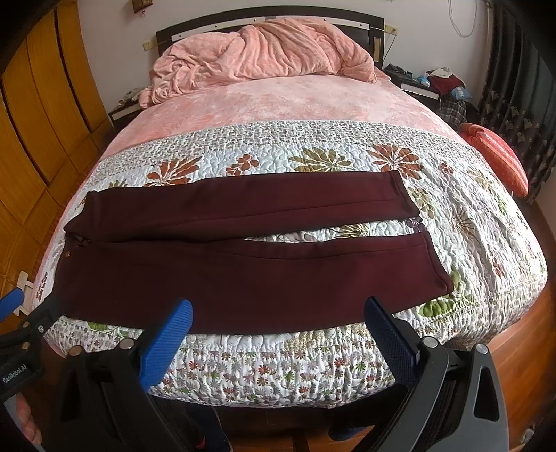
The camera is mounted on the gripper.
Of the point at [108, 133] and the point at [287, 202], is the latter farther from the camera? Answer yes or no.
no
farther from camera: the point at [227, 250] or the point at [390, 350]?
The point at [227, 250] is further away.
What is the direct line distance between the point at [390, 350] and the point at [353, 259]?
Approximately 269mm.
